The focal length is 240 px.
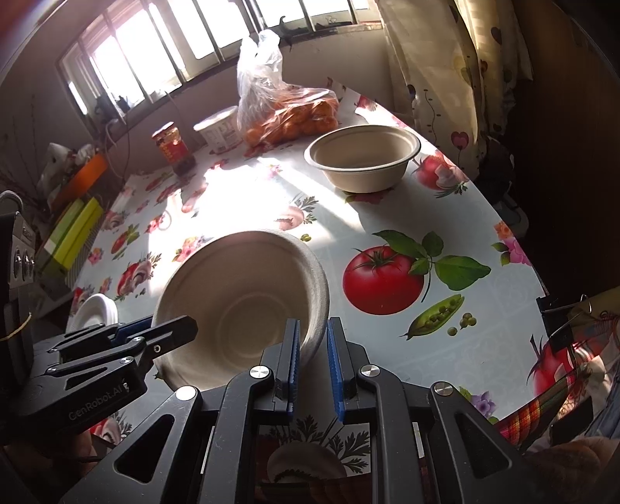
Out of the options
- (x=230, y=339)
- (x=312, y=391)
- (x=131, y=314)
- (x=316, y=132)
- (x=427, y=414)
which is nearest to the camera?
(x=427, y=414)

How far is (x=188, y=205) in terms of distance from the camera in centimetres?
39.1

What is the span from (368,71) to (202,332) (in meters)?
0.79

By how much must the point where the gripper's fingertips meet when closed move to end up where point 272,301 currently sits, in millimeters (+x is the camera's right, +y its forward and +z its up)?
(-30, 59, 6)

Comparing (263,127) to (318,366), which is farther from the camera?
(263,127)

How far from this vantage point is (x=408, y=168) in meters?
0.27

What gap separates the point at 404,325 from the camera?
6.52 inches

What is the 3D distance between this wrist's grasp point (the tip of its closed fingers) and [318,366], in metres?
0.06

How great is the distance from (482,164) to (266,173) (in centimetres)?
52.2

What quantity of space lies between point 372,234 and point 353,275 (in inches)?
1.98

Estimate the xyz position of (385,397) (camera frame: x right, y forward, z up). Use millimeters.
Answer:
(24, 64, -43)

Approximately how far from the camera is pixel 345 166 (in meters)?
0.29

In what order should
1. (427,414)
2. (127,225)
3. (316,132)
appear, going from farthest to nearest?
1. (127,225)
2. (316,132)
3. (427,414)

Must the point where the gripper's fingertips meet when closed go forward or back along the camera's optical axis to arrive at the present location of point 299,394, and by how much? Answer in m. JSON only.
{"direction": "forward", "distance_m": 0.028}

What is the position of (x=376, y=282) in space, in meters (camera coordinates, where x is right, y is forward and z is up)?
(0.056, 0.194, -0.016)

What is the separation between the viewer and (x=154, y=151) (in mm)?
642

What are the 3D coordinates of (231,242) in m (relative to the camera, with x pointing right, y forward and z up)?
(-0.063, 0.184, 0.017)

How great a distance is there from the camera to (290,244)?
0.16m

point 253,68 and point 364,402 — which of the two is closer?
point 364,402

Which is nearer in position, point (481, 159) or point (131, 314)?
point (131, 314)

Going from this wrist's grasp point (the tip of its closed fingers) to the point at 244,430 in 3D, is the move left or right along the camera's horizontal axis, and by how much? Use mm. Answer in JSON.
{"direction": "left", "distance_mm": 19}

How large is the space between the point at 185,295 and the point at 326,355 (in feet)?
0.40

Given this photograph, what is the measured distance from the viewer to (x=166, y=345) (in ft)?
0.41

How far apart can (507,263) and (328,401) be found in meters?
0.19

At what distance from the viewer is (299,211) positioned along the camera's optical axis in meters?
0.28

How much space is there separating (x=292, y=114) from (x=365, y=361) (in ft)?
1.43

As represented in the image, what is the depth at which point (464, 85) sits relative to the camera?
301 mm
